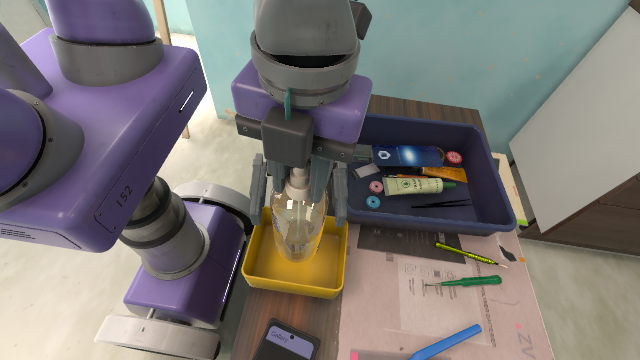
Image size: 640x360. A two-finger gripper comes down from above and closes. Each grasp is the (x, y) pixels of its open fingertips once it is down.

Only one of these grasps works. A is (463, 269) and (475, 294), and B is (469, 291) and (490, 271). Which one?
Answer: A

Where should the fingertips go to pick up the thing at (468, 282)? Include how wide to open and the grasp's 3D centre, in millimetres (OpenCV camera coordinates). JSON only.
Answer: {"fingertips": [[458, 271], [467, 293]], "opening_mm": 38, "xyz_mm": [243, 174, 484]}

